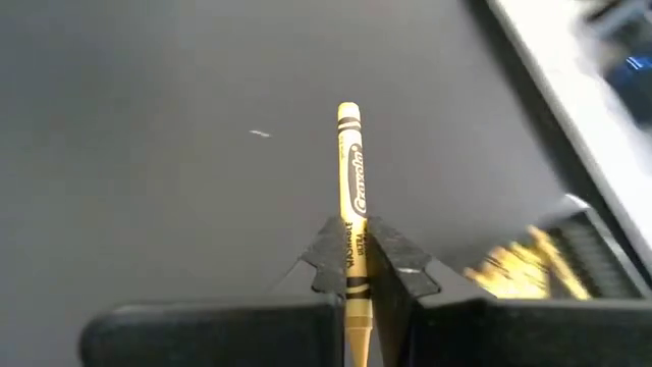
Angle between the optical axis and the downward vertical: 30°
